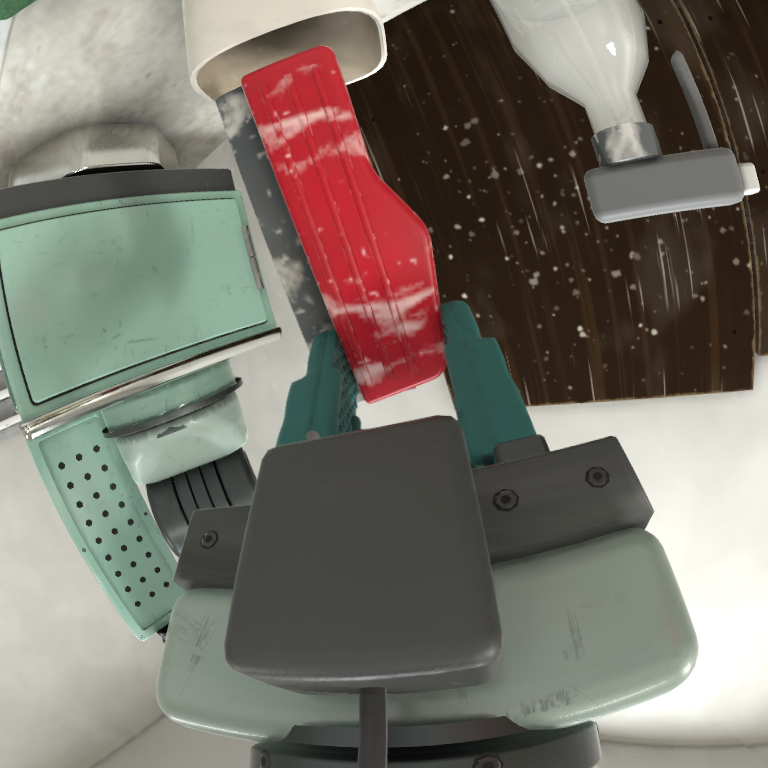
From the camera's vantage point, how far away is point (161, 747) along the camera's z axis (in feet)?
3.977

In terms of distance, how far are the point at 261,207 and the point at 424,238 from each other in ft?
0.204

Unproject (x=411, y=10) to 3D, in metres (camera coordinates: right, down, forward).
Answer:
(0.047, -0.645, 0.464)

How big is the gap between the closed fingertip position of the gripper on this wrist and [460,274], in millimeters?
574

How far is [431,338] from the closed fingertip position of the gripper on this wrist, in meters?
0.017

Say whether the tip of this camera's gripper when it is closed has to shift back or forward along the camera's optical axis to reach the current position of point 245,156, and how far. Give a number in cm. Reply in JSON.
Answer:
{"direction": "back", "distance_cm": 3.4}

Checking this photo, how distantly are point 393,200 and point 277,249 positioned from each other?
49mm

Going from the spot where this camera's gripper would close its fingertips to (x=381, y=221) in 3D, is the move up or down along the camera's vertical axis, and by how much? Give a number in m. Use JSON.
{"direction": "up", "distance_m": 0.039}

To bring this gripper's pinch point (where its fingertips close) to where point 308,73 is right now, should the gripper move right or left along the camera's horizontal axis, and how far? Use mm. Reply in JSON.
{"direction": "left", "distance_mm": 30}

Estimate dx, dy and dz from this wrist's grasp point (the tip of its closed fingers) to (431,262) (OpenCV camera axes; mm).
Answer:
(12, -27, -25)

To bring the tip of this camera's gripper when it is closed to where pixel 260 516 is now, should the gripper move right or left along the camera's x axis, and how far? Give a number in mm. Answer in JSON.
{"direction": "left", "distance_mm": 21}

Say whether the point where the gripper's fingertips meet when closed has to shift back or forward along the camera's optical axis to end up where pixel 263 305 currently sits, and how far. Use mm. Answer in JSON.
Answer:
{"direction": "forward", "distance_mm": 204}

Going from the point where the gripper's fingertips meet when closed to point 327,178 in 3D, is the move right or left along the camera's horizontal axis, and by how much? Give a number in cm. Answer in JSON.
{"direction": "left", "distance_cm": 2.4}

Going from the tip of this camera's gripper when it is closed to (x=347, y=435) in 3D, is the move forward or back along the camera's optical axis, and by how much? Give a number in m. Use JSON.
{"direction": "back", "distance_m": 0.100}

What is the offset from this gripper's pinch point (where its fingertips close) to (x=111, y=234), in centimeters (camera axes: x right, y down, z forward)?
(-21.6, -10.0, 8.3)

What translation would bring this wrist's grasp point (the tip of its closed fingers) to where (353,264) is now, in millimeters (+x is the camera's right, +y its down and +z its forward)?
(-15, -26, -25)

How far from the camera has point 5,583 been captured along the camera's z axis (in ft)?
3.296

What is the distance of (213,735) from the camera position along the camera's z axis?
133.0cm

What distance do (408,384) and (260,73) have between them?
129 millimetres

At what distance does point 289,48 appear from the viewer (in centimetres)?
16.0
